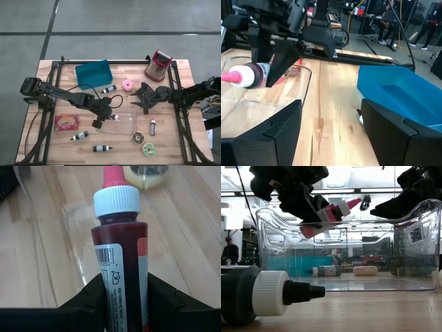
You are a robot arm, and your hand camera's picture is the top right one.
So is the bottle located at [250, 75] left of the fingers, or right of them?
Confirmed: left.
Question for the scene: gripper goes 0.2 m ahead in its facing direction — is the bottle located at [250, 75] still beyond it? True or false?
false
